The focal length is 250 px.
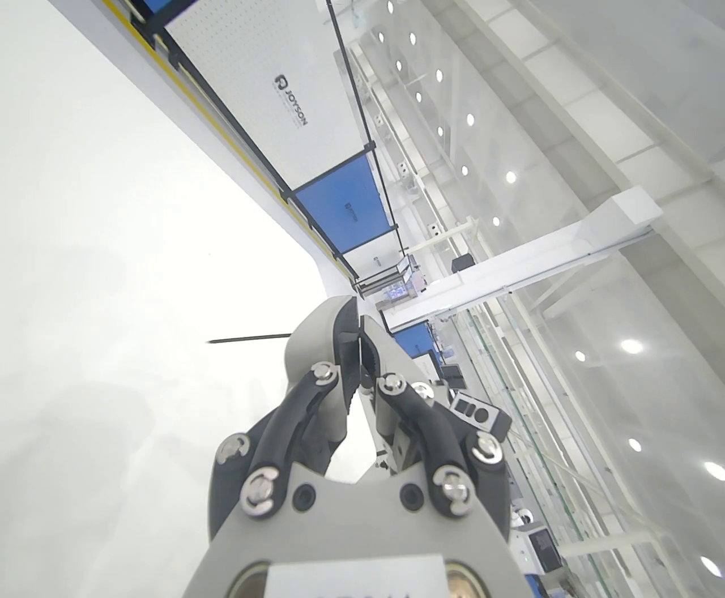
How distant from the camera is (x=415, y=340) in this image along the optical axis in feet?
11.878

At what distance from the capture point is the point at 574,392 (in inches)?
146.08

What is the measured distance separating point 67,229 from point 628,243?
385.7cm

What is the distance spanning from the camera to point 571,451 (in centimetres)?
374.7

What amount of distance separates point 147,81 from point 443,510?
5.710 ft

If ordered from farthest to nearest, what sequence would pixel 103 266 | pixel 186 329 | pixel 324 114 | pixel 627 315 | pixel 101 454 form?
pixel 627 315, pixel 324 114, pixel 186 329, pixel 103 266, pixel 101 454

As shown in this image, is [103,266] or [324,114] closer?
[103,266]

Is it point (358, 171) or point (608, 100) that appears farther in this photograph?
point (608, 100)

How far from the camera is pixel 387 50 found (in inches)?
171.84

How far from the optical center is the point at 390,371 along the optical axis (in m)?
0.095

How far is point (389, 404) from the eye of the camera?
0.273ft

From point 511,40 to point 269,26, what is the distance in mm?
3570

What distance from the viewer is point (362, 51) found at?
14.120ft

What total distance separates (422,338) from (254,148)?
115.84 inches

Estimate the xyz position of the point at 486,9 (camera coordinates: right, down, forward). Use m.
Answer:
(1.697, -3.873, 3.308)

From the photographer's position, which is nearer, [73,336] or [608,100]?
[73,336]

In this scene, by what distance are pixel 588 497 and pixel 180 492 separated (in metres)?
5.476

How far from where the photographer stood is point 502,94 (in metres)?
3.527

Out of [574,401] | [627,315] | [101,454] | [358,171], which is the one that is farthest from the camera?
[574,401]

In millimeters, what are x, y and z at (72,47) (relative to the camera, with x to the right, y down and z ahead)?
(-265, -242, 238)

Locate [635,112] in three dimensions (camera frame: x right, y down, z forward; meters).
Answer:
(2.824, -1.957, 2.552)

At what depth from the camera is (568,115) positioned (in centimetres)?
279.5

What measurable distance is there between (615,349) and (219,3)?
15.188 ft
